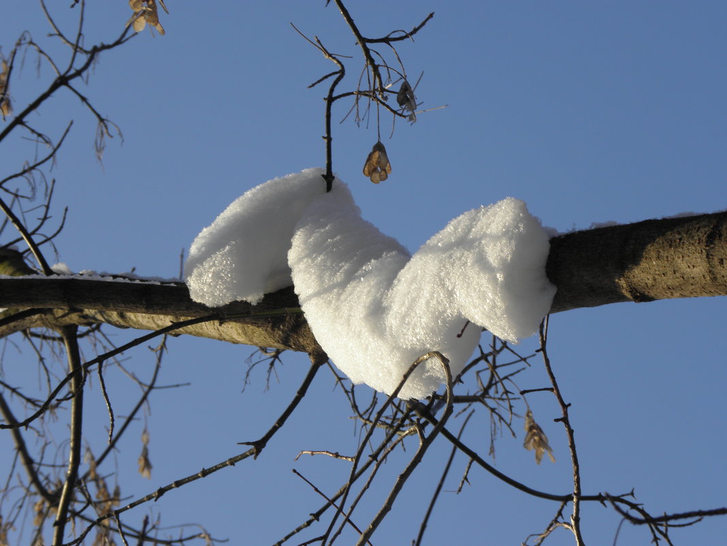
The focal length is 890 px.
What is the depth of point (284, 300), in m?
0.897
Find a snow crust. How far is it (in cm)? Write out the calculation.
Position in the image: (378, 277)
Endpoints: (192, 248), (551, 303)
Size in pixels = √((551 − 192)² + (303 − 248)²) = 363 px
Actual size ≈ 32.0 cm
Depth = focal length × actual size ÷ size in pixels = 890 × 32.0 ÷ 363 = 78.5 cm
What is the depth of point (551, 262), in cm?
71.7
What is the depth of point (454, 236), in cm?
75.8
